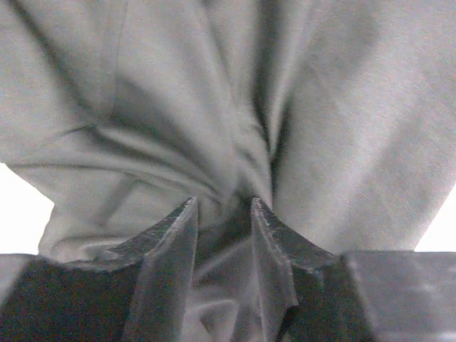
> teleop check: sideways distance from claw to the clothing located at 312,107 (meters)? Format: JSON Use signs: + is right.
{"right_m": 0.044}
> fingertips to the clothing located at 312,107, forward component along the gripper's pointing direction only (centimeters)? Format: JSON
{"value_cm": 3.2}
